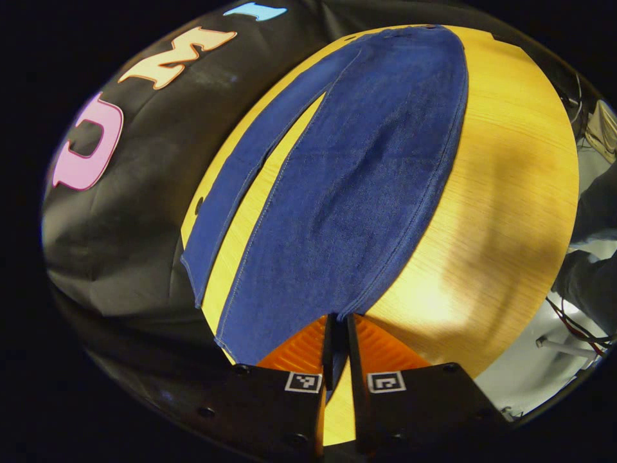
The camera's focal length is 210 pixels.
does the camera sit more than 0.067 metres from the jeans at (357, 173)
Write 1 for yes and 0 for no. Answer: 1
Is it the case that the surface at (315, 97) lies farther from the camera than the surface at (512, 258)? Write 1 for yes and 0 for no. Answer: 1
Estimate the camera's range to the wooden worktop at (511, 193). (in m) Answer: The camera is 0.074 metres from the wooden worktop at (511, 193).
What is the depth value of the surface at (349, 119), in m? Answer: Its depth is about 0.186 metres.
